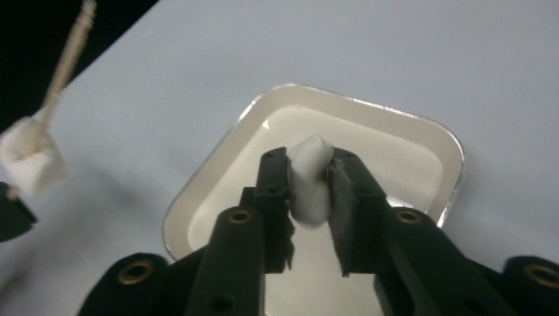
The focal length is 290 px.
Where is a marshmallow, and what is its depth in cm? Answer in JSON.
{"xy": [311, 154], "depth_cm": 10.1}
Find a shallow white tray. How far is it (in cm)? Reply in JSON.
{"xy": [408, 149], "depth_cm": 18.1}
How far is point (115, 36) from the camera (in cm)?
48.3
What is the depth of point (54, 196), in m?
0.273
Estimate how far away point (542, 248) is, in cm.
13.6
